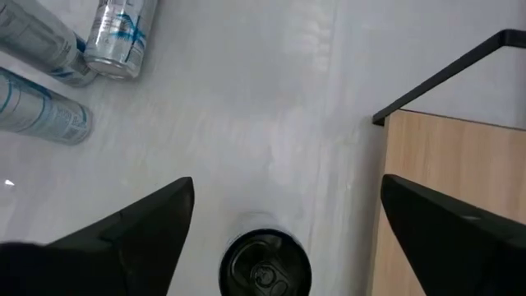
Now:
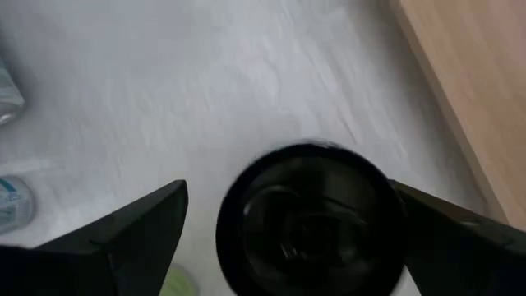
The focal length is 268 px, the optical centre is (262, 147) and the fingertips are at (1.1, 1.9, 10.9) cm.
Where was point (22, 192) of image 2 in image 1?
[87, 125]
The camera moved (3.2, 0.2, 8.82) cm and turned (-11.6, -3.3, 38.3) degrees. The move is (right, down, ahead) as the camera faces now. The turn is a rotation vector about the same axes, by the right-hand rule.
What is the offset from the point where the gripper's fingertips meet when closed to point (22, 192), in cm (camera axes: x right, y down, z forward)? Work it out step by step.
In image 1: (87, 125)
Lens distortion: small
Without the rotation = (87, 125) rotated by (11.6, 3.3, -38.3) degrees = (114, 181)
Disparity in x = 114 − 22 = 92 px
Pixels from centre = 114 − 262 = -148 px
Depth = (focal length × move right − pixels from centre × move ahead) / disparity = (268 × 3.2 − (-148) × 8.82) / 92 = (857.6 − (-1305.36)) / 92 = 2162.96 / 92 = 23.5 cm
Right of the camera ≈ -21.3 cm
Down from the camera ≈ 4.0 cm
Offset = (right, down, depth) − fingertips = (-21.3, 4.0, 23.5) − (1.1, 1.9, 10.9) = (-22.4, 2.1, 12.6) cm
Is that point where the fingertips would close? no
